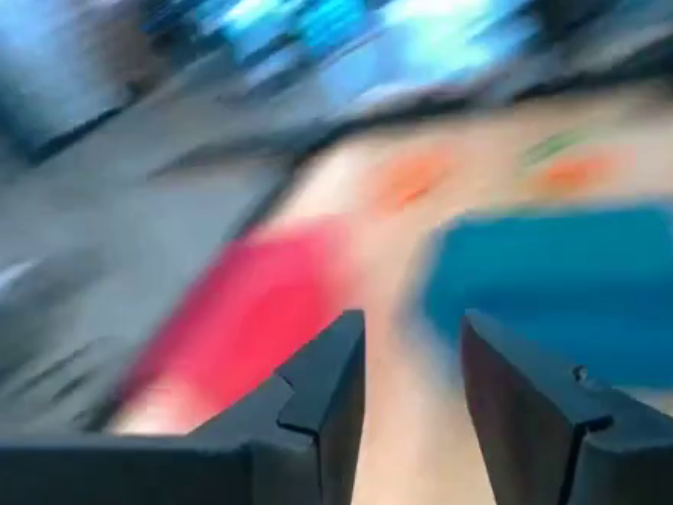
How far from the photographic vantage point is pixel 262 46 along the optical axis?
160.30 inches

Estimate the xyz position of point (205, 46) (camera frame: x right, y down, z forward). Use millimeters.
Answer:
(-1087, -1726, 4233)

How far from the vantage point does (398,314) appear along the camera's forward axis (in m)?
0.44

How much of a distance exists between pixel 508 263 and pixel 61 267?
3256 millimetres

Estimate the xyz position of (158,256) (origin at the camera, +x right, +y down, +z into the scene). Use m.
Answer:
(-0.959, 0.021, 2.759)

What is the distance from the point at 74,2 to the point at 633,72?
15.644ft

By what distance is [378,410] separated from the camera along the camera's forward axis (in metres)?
0.37

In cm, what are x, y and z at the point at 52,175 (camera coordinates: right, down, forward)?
(-227.7, -62.2, 414.1)

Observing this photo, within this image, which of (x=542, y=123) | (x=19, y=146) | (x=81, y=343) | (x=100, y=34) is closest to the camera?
(x=542, y=123)

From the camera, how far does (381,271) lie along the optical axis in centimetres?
50.3

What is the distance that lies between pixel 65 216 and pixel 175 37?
1743 millimetres

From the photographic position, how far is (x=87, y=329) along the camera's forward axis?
239.3cm

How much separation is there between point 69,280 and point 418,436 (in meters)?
3.00

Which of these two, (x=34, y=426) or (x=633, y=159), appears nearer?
(x=633, y=159)

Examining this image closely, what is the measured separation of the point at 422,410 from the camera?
0.35 m

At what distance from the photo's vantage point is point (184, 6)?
4.12 m

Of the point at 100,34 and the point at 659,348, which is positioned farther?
the point at 100,34

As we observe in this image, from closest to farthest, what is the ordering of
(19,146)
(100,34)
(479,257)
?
(479,257) → (19,146) → (100,34)

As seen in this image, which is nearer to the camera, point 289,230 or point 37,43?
point 289,230

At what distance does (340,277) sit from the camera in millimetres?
519

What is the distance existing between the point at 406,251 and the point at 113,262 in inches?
107.91

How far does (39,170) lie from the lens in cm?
420.0

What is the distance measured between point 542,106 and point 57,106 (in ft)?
14.68
